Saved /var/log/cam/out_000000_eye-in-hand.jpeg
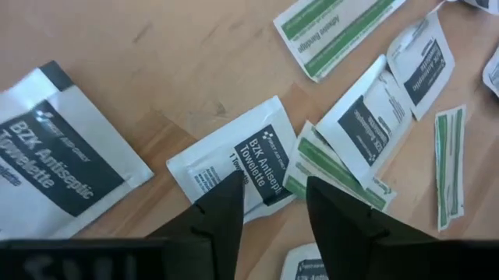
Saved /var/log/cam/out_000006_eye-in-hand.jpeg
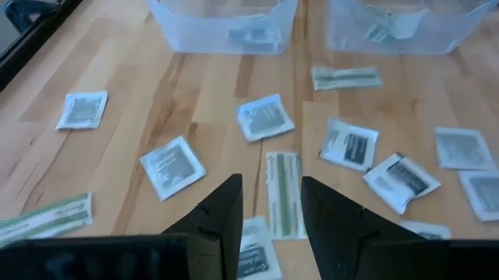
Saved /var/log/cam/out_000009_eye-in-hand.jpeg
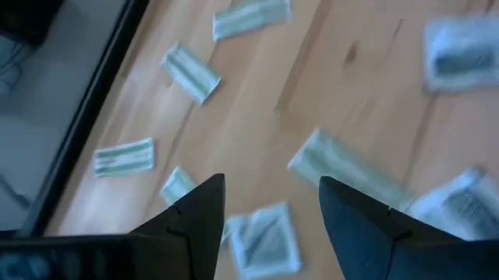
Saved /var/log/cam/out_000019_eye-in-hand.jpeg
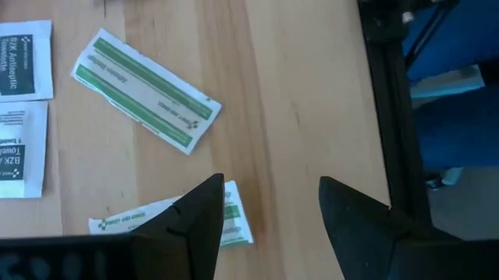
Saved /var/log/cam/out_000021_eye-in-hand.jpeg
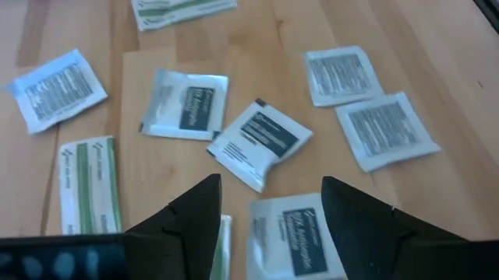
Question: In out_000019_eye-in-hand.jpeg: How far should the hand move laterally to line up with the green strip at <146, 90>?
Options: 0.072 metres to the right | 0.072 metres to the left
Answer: 0.072 metres to the left

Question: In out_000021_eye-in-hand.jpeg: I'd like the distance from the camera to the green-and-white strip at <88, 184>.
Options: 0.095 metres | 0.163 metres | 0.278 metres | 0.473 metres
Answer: 0.163 metres

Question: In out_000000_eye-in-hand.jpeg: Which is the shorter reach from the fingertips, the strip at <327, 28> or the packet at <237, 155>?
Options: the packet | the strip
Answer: the packet

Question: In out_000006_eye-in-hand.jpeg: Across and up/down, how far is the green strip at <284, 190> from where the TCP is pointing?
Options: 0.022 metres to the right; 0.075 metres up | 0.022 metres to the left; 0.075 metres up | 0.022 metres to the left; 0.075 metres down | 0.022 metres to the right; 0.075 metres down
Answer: 0.022 metres to the right; 0.075 metres down

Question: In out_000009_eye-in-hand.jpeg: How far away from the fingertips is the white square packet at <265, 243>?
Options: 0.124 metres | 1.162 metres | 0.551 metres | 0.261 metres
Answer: 0.124 metres

